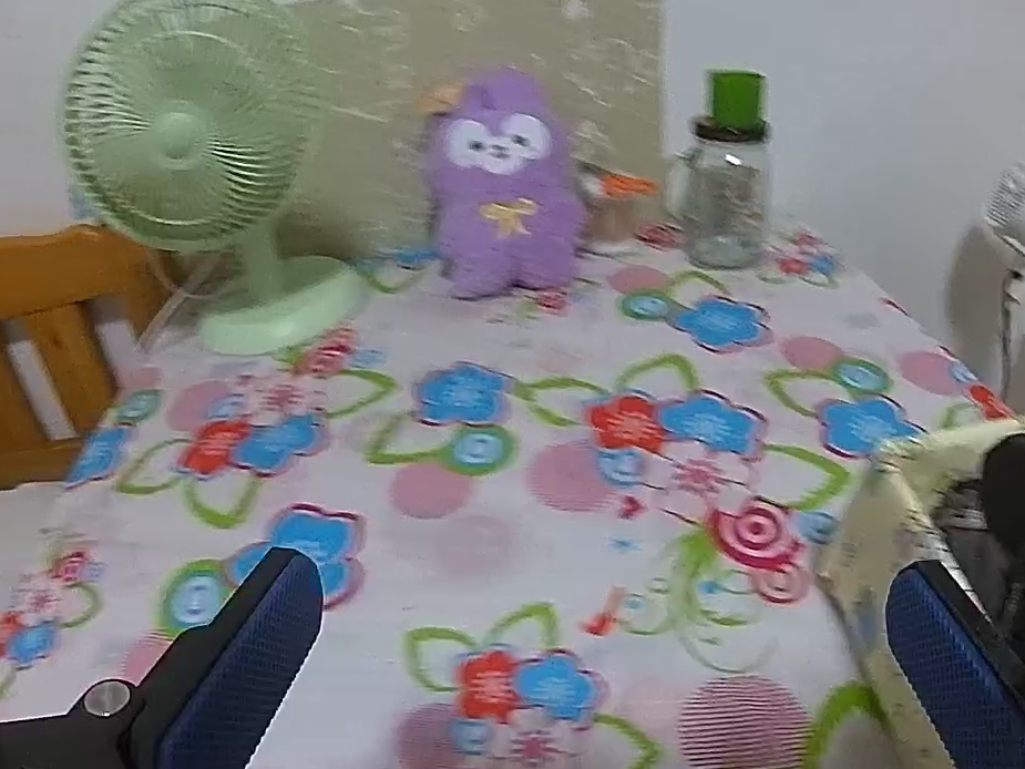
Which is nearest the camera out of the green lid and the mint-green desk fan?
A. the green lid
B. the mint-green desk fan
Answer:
B.
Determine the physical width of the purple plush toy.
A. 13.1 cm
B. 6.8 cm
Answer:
A.
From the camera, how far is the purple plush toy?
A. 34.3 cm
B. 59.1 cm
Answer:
B.
